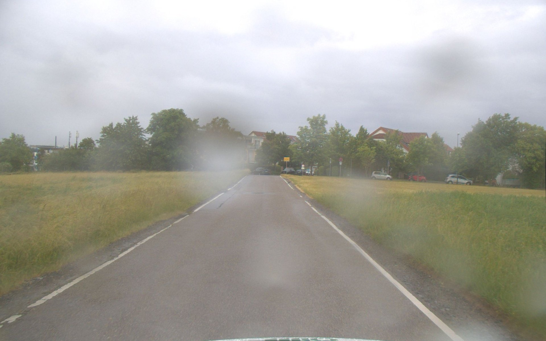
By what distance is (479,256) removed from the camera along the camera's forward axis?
716 cm

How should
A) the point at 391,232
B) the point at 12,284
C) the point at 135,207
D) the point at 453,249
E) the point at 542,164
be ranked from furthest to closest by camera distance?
1. the point at 542,164
2. the point at 135,207
3. the point at 391,232
4. the point at 453,249
5. the point at 12,284

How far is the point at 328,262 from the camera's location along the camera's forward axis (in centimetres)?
778

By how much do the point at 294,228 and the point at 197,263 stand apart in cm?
472

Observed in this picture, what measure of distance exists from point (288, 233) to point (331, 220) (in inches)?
135

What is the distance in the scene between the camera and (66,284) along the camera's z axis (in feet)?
20.1

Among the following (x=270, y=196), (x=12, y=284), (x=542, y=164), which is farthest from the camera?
(x=542, y=164)

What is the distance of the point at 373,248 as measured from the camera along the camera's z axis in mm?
9362

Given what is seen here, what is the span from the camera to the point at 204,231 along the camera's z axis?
1107 centimetres

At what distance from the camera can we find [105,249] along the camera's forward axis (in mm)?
8848

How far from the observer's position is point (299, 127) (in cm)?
7576

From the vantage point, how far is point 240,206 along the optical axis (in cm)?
1794

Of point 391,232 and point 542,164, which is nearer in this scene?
point 391,232

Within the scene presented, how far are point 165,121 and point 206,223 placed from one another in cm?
6447

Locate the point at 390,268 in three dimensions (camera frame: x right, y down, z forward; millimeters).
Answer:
(1864, 1586, 7571)

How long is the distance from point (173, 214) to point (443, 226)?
914 centimetres

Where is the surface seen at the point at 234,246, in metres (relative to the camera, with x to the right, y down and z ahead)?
(-0.84, 1.46, 8.91)

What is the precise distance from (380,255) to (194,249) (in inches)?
137

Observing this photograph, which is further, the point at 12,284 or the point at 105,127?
the point at 105,127

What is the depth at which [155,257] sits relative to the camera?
308 inches

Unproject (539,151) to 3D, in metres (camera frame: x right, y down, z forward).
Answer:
(36.96, -2.12, 64.87)

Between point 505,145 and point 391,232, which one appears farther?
point 505,145

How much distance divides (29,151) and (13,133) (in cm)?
366
